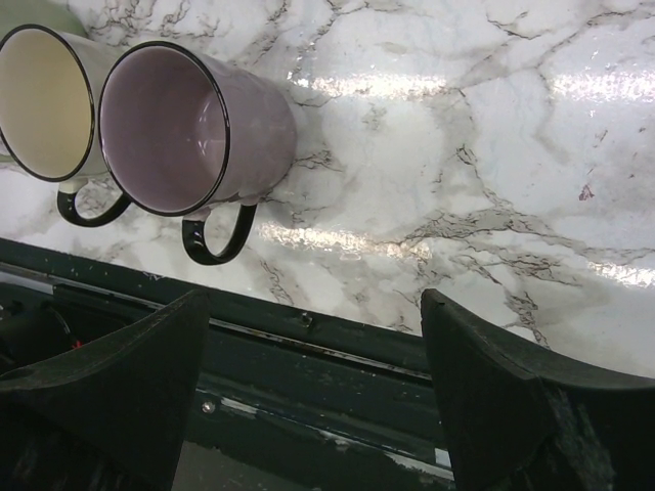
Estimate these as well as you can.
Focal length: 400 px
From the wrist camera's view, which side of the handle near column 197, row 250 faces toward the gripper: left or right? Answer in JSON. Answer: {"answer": "right"}
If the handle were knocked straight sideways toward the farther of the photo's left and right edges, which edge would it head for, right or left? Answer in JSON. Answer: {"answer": "right"}
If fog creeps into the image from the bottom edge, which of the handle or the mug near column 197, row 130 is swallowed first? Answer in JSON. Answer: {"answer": "the handle"}
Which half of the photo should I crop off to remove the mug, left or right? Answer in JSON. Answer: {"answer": "left"}
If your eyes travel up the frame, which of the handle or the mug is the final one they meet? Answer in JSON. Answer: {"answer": "the mug"}
